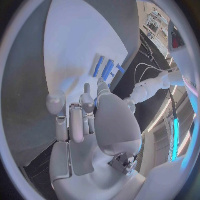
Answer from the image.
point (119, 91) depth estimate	854 mm
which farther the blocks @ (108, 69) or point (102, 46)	the blocks @ (108, 69)
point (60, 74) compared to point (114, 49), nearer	point (60, 74)
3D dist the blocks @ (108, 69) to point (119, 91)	757 mm
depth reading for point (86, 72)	140 mm
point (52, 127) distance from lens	173 mm
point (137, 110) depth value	858 mm
